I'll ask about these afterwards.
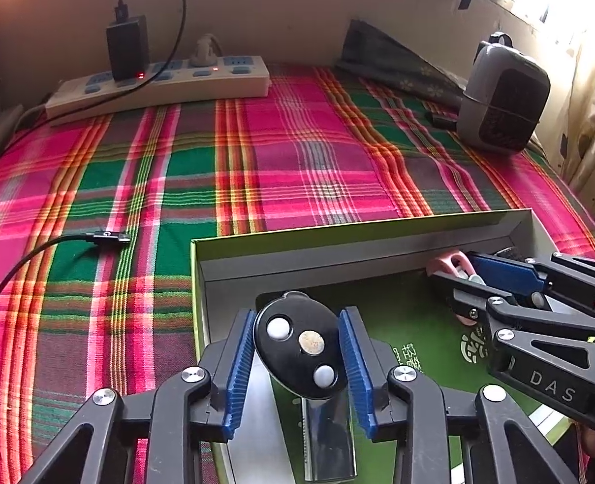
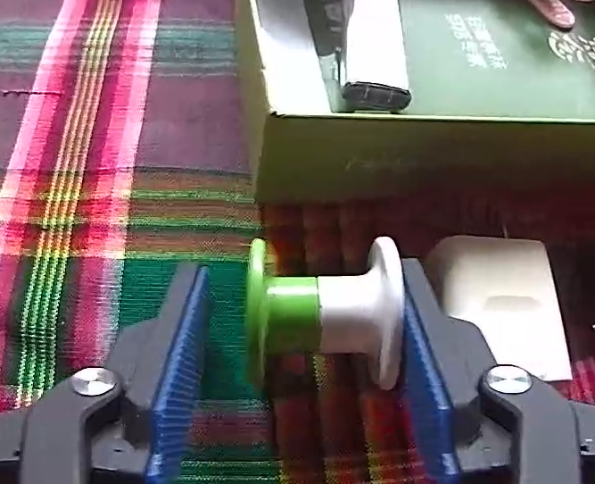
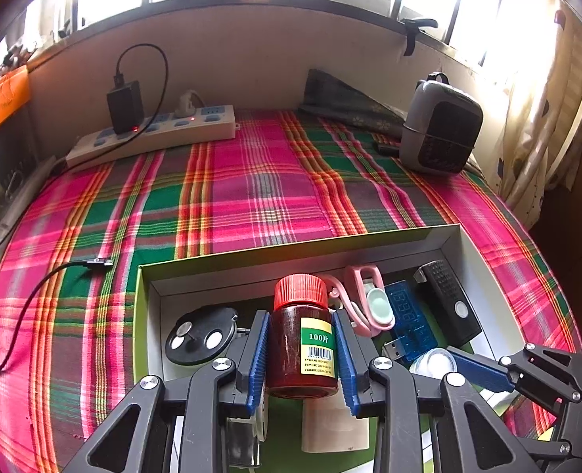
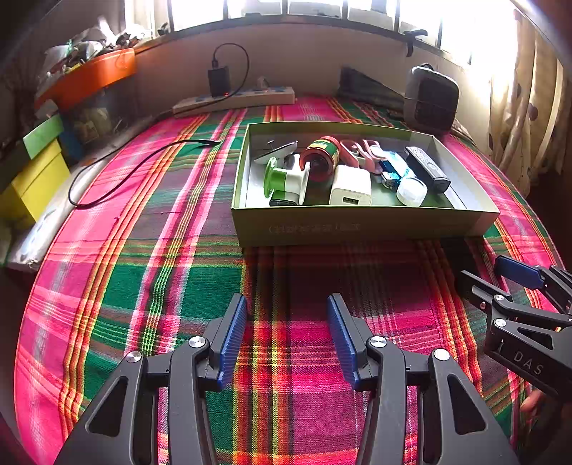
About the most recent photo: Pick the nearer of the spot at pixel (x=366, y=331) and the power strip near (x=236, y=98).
spot at pixel (x=366, y=331)
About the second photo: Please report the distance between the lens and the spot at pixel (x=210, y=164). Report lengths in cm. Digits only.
15.6
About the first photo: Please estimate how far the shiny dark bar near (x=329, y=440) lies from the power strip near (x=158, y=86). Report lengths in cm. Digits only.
32.2
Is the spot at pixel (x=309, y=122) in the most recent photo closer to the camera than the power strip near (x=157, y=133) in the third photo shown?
Yes
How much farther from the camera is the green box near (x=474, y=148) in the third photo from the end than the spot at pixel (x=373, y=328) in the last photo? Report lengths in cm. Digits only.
2.1
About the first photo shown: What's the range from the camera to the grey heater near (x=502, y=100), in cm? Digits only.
24.9
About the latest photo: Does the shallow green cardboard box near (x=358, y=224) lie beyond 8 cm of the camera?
Yes
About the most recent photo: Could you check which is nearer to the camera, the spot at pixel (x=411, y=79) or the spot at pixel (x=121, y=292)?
spot at pixel (x=121, y=292)
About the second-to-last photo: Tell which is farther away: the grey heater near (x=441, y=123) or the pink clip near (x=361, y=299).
grey heater
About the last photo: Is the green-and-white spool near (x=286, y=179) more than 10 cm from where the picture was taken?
Yes
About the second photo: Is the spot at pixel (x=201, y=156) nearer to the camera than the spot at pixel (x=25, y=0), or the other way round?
spot at pixel (x=201, y=156)
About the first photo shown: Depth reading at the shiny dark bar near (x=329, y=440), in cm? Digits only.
10.6
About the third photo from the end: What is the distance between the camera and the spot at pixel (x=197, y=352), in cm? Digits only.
11.6
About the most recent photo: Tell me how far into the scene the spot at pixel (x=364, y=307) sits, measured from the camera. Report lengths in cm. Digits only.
12.5
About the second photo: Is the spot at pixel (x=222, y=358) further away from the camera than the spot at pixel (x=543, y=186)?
No
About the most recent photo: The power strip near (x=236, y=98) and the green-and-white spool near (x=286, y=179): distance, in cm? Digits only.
33.1
